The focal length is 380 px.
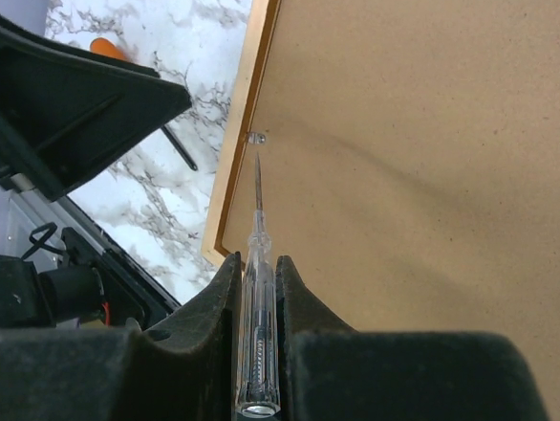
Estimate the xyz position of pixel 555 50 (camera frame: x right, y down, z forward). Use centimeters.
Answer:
(12.0, -7.0, 16.3)

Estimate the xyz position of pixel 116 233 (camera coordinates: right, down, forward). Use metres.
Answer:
(-0.194, 0.028, 0.442)

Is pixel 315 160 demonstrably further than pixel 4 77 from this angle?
Yes

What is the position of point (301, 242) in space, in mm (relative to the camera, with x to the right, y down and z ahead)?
(15, 23, 268)

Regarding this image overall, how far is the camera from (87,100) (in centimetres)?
17.4

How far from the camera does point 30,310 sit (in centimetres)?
36.6

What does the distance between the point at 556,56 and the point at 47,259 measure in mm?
618

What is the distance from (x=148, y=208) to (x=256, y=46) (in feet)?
0.731

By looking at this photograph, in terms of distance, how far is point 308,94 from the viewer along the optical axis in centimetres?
24.3

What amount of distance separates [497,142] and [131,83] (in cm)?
18.1

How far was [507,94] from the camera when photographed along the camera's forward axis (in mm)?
176

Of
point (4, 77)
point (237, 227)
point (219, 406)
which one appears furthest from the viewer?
point (237, 227)

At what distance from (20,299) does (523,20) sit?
1.481 feet

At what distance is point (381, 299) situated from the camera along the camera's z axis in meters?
0.236

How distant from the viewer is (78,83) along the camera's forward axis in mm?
169

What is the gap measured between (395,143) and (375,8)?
0.075 m

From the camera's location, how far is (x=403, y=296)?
0.227 m

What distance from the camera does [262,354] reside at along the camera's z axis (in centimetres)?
10.3

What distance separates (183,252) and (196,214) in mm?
43

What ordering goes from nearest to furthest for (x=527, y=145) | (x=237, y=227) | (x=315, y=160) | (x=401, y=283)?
(x=527, y=145)
(x=401, y=283)
(x=315, y=160)
(x=237, y=227)

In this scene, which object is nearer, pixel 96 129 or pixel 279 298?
pixel 279 298

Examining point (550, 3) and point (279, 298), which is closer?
point (279, 298)

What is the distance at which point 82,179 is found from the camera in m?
0.177
